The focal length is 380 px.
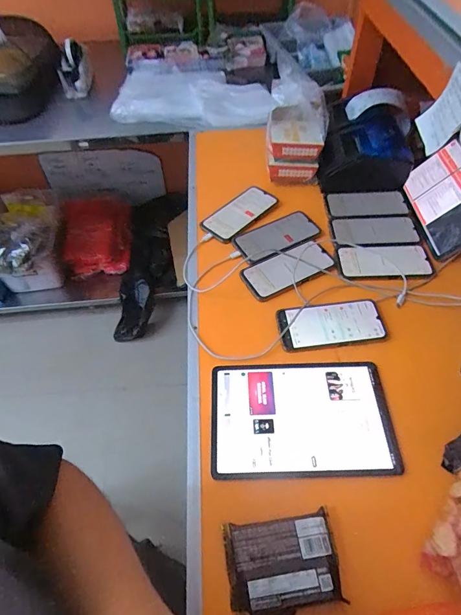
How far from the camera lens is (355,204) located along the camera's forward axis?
0.77 metres

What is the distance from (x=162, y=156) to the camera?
5.978 feet

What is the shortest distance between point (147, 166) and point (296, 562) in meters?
1.84

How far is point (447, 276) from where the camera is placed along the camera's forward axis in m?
0.67

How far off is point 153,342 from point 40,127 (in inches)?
33.59

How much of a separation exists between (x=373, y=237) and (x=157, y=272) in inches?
42.63

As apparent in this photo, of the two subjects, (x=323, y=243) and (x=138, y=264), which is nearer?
(x=323, y=243)

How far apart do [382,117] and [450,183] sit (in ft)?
0.65

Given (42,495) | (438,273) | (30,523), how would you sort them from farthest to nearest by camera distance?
(438,273), (42,495), (30,523)

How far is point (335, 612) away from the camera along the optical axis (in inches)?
15.87

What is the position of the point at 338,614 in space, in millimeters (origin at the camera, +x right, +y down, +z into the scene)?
(115, 328, 401)

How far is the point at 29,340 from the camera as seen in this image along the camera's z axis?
1645 mm

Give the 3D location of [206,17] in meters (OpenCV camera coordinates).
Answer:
(-0.083, -1.018, 1.318)

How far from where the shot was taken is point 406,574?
41.4 cm

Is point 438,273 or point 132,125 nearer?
point 438,273

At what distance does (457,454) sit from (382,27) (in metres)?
0.80

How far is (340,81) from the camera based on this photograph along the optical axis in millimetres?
932

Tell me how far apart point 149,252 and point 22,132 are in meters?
0.68

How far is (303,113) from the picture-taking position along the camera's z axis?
0.80 metres

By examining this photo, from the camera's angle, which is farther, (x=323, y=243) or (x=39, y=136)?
(x=39, y=136)

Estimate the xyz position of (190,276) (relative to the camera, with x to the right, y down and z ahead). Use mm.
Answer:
(-73, -58, 693)

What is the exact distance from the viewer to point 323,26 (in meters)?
1.04

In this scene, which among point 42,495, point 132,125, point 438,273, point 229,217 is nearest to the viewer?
point 42,495
